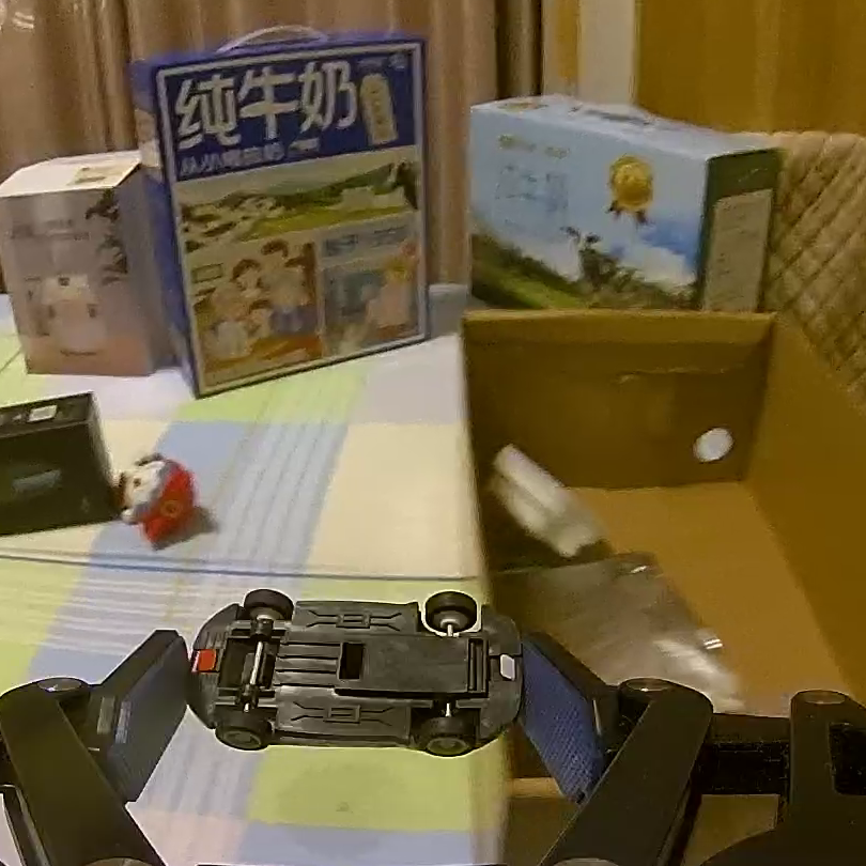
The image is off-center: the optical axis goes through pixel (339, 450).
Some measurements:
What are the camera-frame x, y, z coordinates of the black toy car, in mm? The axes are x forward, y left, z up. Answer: (134, 12, -37)
